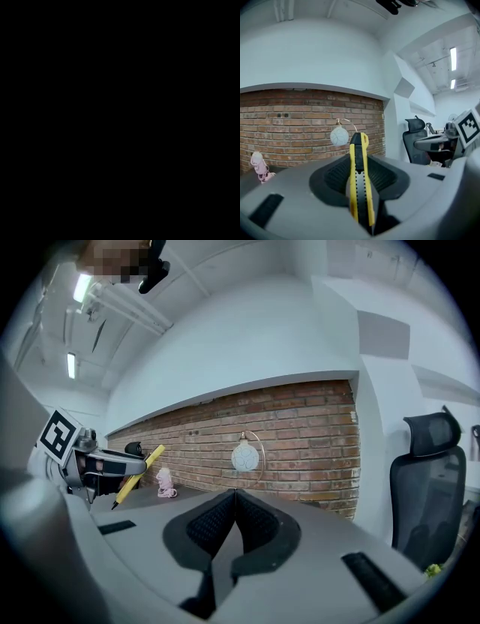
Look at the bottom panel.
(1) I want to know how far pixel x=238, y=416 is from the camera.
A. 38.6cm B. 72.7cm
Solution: B. 72.7cm
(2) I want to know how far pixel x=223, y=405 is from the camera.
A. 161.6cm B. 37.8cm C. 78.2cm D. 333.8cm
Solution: C. 78.2cm
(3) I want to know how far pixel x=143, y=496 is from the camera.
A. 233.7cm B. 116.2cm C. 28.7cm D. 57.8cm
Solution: D. 57.8cm
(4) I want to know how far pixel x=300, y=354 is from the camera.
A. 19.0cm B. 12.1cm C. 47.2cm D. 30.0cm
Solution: C. 47.2cm
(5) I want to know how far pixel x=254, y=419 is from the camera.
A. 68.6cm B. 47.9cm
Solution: A. 68.6cm
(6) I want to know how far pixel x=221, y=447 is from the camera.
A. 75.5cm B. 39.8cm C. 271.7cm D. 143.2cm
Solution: A. 75.5cm
